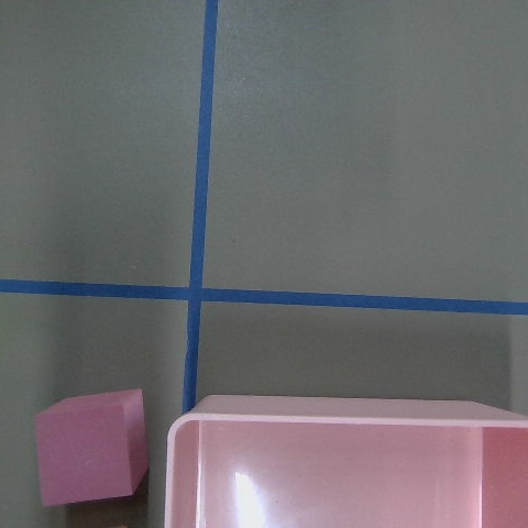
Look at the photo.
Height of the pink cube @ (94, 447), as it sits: 6cm.
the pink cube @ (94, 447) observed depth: 34cm.
